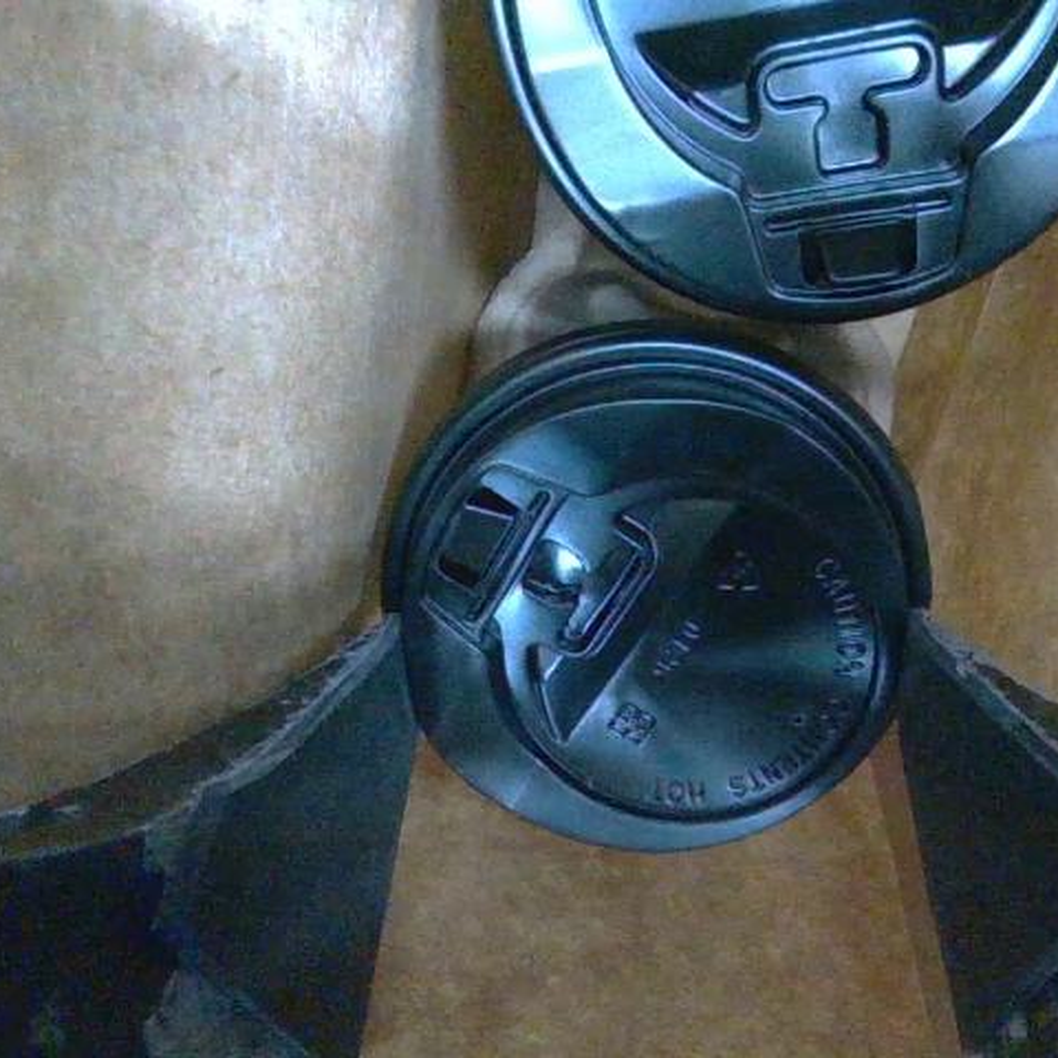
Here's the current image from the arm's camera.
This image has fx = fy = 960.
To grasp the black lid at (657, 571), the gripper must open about 7 centimetres.
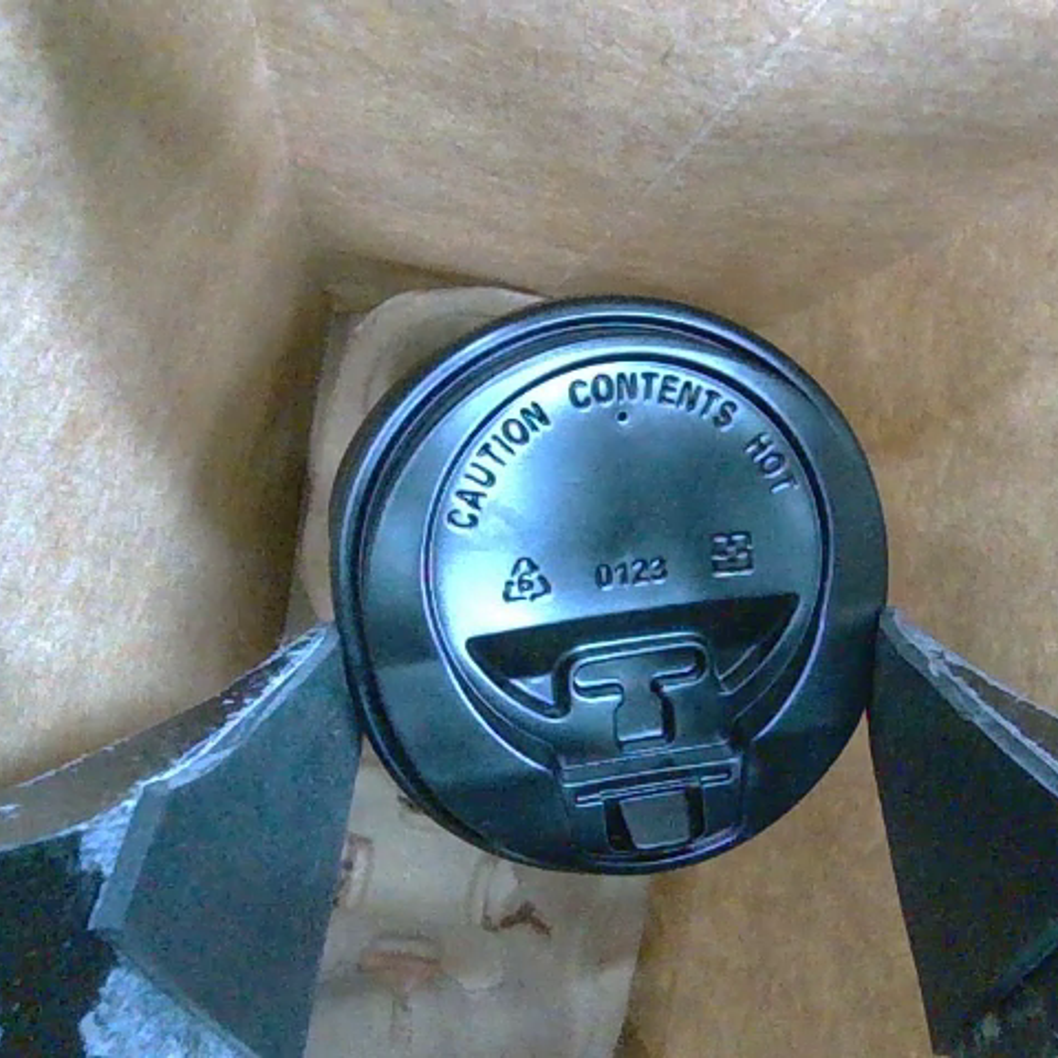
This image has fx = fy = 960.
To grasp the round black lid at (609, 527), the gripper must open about 7 centimetres.
